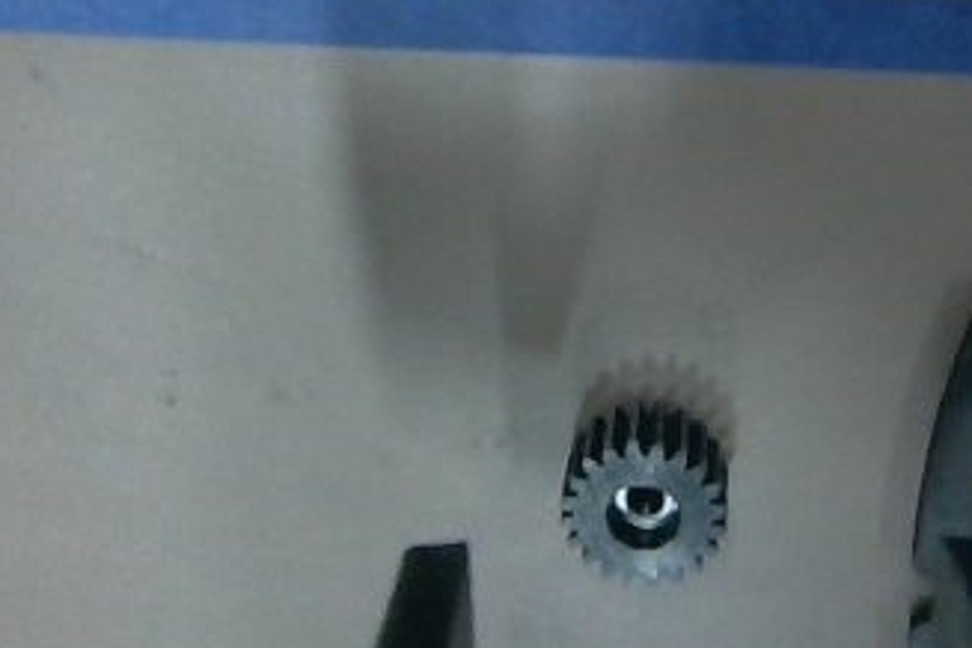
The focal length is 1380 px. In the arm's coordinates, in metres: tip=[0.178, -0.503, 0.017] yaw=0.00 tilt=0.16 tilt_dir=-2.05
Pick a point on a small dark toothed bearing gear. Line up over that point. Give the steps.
Small dark toothed bearing gear: pixel (640, 500)
Spot straight below the gripper: (701, 527)
Offset right in the image ~ -0.008 m
Offset up in the image ~ 0.002 m
Image right, in the arm's axes = (cos(yaw), sin(yaw)) = (cos(0.00), sin(0.00)) = (1.000, 0.000)
Image up, in the arm's axes = (-sin(yaw), cos(yaw)) = (0.000, 1.000)
Move = offset right * image right + offset up * image up = -0.008 * (1.000, 0.000) + 0.002 * (0.000, 1.000) = (-0.008, 0.002) m
Goal = tip + move = (0.178, -0.503) + (-0.008, 0.002) = (0.170, -0.501) m
Length of the move = sqrt((-0.008)**2 + 0.002**2) = 0.008 m
Lined up to begin with (within 0.02 m)? 0.008 < 0.02, so yes
